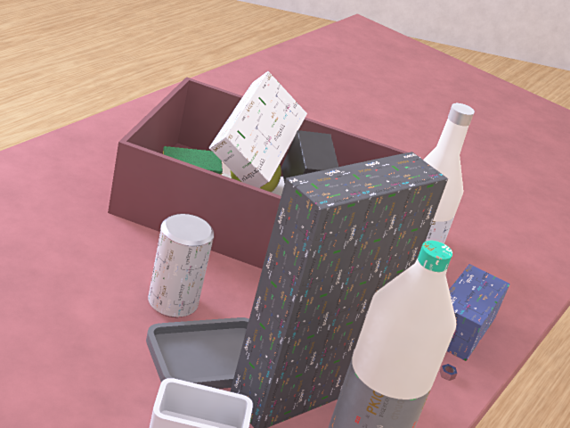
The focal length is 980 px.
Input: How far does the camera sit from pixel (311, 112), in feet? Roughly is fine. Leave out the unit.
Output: 6
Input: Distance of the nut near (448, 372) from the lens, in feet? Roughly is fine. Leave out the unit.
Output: 4
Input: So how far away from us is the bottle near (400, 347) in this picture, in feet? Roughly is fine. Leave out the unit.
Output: 3
